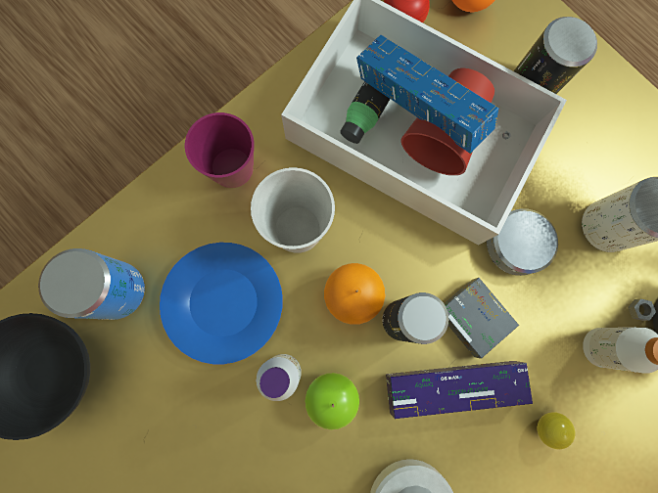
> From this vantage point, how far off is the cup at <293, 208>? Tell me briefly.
That's 63.7cm.
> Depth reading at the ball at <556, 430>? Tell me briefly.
The camera is 55.9cm from the ball at <556, 430>.
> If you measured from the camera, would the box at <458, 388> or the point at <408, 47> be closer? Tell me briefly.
The box at <458, 388> is closer to the camera.
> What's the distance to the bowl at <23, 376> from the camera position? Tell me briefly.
About 59.5cm.
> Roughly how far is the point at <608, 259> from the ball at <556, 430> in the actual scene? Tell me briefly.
Close to 24.3cm.
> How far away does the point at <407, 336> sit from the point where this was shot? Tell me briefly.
Looks like 48.6cm.
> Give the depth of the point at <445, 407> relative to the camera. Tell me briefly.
56.3cm.
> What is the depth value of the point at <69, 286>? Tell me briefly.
About 51.0cm.
